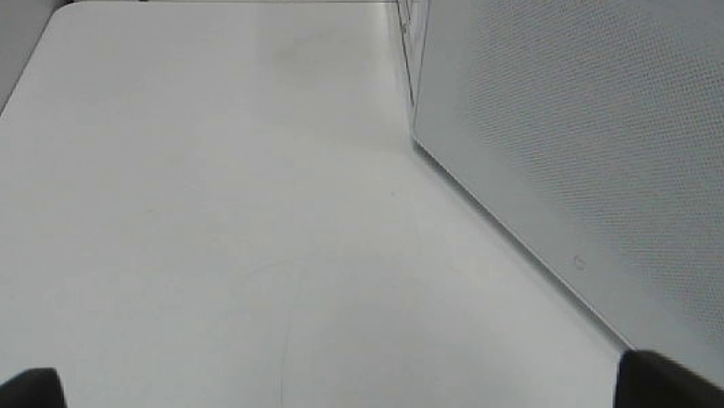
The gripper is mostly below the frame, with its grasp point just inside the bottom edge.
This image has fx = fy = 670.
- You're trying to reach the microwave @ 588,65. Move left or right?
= right
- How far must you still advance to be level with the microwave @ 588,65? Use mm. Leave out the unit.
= 257
